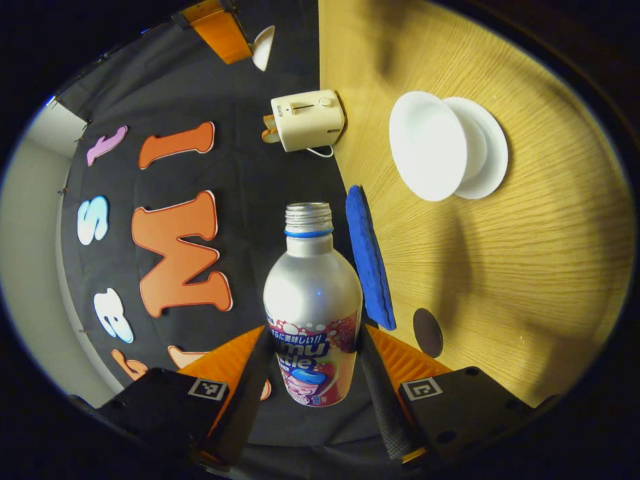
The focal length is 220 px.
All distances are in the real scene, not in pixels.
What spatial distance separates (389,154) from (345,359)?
287 mm

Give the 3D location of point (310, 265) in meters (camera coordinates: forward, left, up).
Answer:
(0.104, 0.005, -0.014)

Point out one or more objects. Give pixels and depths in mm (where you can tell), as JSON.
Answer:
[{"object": "dark round coaster", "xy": [427, 332], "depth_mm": 246}, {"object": "silver water bottle", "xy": [313, 300]}, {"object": "teacup", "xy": [428, 155]}]

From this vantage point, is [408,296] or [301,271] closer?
[301,271]

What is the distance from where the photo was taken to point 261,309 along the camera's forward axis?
0.524 metres

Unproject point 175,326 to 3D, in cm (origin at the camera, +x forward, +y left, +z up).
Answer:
(47.3, 42.5, -28.8)

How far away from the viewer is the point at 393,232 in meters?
0.338

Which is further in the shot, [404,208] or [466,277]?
[404,208]

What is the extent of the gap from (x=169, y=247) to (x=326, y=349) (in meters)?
0.601

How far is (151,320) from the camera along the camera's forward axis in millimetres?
461

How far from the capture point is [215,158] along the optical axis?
0.551 m

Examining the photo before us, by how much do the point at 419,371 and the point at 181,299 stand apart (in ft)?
2.004

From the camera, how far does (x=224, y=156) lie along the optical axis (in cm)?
55.6

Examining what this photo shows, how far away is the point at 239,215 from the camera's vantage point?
569 millimetres

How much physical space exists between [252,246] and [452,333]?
0.507 m

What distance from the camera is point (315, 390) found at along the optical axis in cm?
11.1

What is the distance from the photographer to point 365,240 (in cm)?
43.8

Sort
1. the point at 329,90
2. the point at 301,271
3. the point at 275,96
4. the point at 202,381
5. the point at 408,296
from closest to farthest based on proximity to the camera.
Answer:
the point at 202,381 → the point at 301,271 → the point at 408,296 → the point at 329,90 → the point at 275,96
